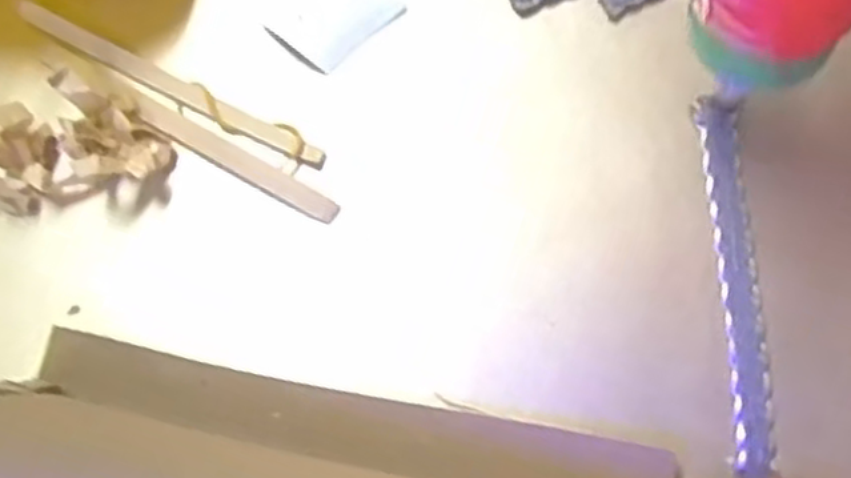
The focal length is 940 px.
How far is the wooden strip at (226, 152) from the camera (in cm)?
33.4
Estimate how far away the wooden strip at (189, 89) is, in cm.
34.2
